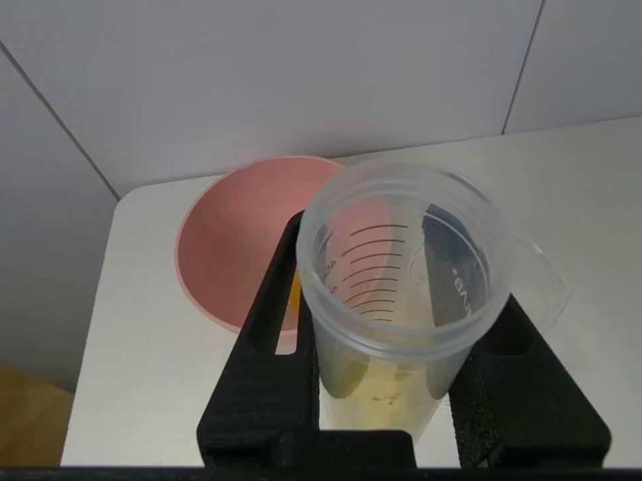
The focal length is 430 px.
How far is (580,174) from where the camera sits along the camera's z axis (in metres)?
0.39

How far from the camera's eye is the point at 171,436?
1.028 feet

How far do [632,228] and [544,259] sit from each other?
0.08 meters

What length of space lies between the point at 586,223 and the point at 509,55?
6.23 inches

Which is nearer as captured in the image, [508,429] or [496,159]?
[508,429]

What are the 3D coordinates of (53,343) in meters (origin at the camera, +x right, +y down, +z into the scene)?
(-0.452, 0.174, 0.742)

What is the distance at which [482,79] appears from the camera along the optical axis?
1.227 ft

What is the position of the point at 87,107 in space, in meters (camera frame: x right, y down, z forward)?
(-0.194, -0.111, 0.363)

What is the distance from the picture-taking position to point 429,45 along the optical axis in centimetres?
34.2

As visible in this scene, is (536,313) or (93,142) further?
(93,142)

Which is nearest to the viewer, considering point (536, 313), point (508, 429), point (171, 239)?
point (508, 429)

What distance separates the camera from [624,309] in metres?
0.32

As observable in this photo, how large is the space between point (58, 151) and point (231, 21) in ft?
0.69

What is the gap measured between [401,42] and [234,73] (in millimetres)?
136

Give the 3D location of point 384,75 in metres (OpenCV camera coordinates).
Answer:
(0.054, -0.140, 0.362)

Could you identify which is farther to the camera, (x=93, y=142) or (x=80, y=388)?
(x=93, y=142)

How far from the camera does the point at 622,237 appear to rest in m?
0.35

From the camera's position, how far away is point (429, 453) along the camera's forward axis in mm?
285

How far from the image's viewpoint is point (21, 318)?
662 mm

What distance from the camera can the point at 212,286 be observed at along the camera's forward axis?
12.93 inches

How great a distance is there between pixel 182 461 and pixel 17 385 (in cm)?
108.5

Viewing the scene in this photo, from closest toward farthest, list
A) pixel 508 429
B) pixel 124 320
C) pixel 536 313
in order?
pixel 508 429, pixel 536 313, pixel 124 320

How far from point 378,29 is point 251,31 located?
97 mm
